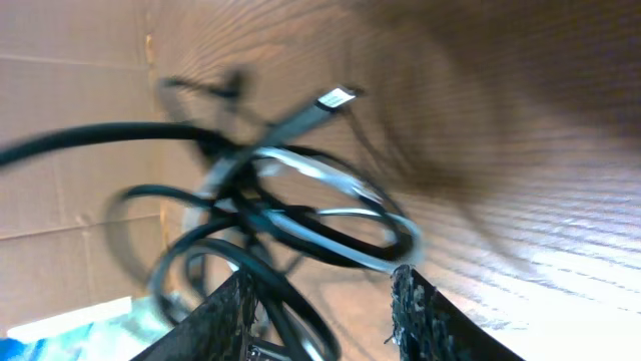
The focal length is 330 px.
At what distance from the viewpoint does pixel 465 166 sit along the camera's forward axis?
16.5 centimetres

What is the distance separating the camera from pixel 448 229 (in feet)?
0.579

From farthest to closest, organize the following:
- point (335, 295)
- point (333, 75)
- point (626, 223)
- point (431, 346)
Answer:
point (335, 295) → point (333, 75) → point (626, 223) → point (431, 346)

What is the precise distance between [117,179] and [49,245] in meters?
0.200

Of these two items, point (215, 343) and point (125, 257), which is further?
point (125, 257)

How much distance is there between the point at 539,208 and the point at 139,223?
2.968ft

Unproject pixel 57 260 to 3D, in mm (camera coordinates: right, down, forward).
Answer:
(-601, 187, 743)

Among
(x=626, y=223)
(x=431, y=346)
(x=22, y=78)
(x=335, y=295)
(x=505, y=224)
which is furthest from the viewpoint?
(x=22, y=78)

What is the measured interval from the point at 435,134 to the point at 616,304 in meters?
0.102

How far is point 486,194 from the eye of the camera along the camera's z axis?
15.7 cm

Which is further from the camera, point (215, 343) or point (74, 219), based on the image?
point (74, 219)

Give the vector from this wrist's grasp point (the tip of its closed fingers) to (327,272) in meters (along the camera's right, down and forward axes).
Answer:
(0.008, 0.044, 0.180)

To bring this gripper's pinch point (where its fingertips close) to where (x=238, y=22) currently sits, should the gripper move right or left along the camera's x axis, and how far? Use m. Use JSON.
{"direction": "left", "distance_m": 0.090}

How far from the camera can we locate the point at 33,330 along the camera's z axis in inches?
28.58

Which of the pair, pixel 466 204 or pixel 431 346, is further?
pixel 466 204

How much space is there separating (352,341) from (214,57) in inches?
15.31

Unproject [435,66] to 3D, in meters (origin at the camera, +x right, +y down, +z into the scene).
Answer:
(0.063, -0.060, 0.173)

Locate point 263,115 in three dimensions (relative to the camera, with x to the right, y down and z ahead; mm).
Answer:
(-56, -67, 342)

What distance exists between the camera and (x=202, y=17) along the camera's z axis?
1.551 feet

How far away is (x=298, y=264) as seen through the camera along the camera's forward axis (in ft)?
1.029

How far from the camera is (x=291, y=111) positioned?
11.63 inches

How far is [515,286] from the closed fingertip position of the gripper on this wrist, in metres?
0.109

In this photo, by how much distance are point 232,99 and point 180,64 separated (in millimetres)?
266

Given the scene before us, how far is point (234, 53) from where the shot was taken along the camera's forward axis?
1.275 feet

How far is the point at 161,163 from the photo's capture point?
0.833 m

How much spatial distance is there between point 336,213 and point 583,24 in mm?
182

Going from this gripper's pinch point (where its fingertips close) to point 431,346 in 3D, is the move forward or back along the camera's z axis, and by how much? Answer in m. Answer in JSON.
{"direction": "back", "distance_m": 0.033}
